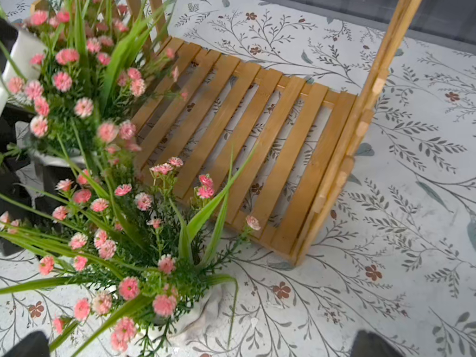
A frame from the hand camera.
### how far ahead of the gripper tips is the slatted wooden rack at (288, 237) along its axis
Answer in centimeters. Digits only.
19.3

### lateral offset of the pink plant at (128, 289) from the gripper fingers? Answer in centimeters. Digits only. Positive means right.
-4.3

### Along the approach vector, what's the offset from the TCP to the pink plant at (128, 289)? Answer in centimeters. Digits only.
5.8

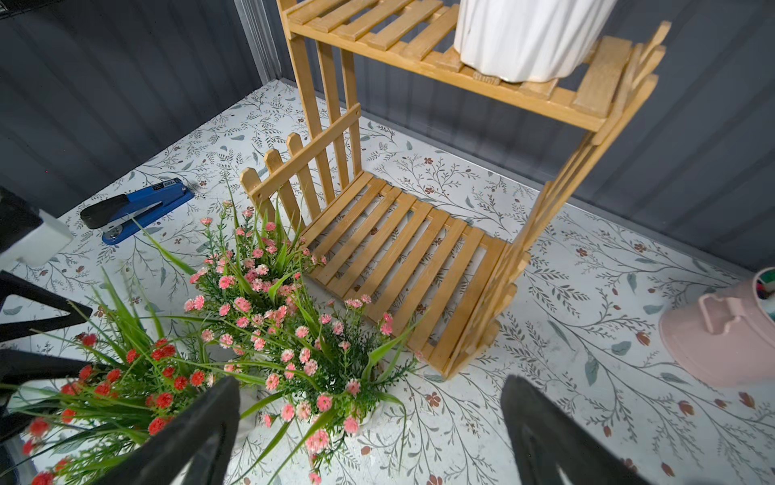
### how far ahead of the gripper tips is the slatted wooden rack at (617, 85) along its axis
Answer in centimeters. Digits only.
14.2

### lateral offset of the slatted wooden rack from the gripper fingers? Answer in centimeters. Digits only. Use signs: + is right.
+15.7

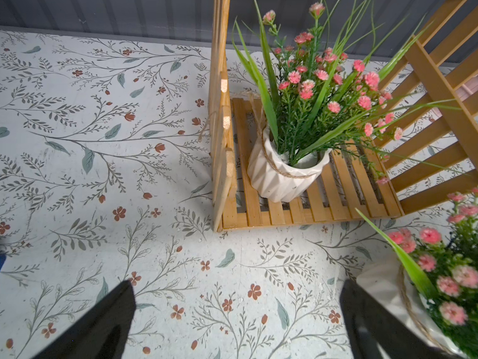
### how far ahead of the gripper tips is the pink plant at (454, 315) along its axis
Answer in centimeters. Digits only.
2.9

### lateral offset of the pink plant at (454, 315) from the gripper fingers? Answer in centimeters. Digits only. Count right as positive.
+15.9

